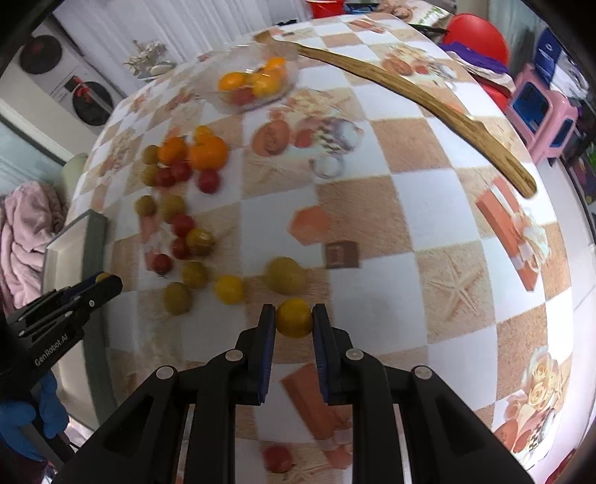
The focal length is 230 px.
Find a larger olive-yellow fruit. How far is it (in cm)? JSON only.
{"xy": [285, 276], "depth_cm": 14.6}
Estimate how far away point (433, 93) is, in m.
0.176
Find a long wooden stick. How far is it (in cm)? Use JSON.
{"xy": [428, 102], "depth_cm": 16.4}
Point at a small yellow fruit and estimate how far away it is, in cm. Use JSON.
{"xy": [293, 318], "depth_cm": 11.5}
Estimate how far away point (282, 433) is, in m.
0.132
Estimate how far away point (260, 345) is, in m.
0.079
